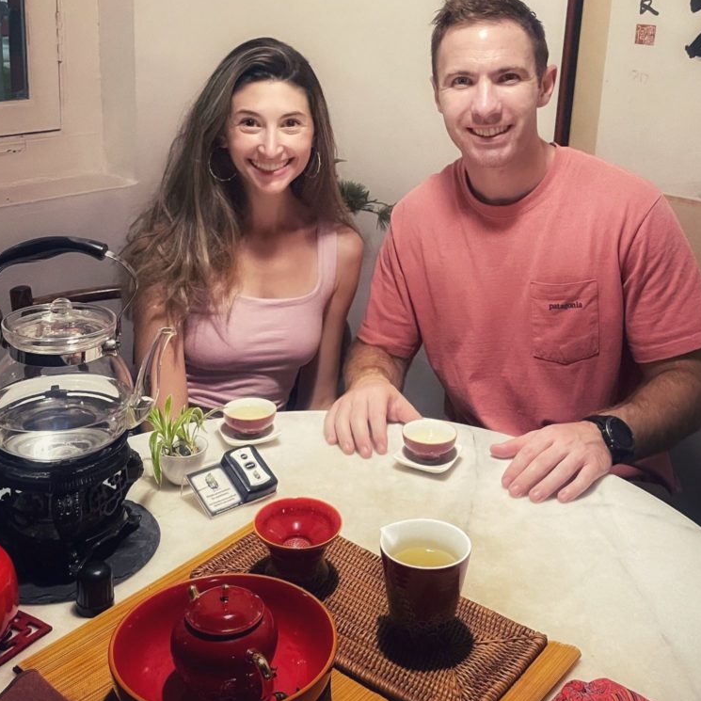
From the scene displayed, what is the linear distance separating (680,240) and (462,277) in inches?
17.0

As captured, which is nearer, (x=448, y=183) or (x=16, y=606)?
(x=16, y=606)

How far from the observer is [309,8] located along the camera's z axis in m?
2.54

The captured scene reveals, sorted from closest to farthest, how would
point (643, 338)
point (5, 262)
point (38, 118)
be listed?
point (5, 262), point (643, 338), point (38, 118)

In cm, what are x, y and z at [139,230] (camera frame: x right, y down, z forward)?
(-49, -28, 208)

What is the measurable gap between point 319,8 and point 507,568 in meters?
1.87

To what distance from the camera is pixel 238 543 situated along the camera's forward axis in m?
1.19

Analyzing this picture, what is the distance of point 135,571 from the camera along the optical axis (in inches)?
45.3

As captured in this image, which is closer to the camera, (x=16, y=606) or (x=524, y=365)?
(x=16, y=606)

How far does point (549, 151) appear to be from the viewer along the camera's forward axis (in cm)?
180

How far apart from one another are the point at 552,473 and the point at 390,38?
1490mm

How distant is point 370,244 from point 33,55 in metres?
1.04

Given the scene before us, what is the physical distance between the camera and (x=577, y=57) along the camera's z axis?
2016mm

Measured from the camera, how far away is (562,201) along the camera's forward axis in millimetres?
1738

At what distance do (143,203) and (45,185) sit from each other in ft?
0.79

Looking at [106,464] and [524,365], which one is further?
[524,365]

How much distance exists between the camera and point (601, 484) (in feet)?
4.54

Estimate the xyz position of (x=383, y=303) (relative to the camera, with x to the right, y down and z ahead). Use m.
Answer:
(0.07, -0.10, 1.90)

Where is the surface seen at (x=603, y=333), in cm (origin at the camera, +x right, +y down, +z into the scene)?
(51, -3, 175)

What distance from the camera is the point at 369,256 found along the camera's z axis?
105 inches

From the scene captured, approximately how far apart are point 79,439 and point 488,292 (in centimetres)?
90

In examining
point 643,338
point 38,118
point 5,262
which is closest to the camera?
point 5,262

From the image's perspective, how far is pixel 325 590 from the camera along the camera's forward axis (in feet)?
3.64
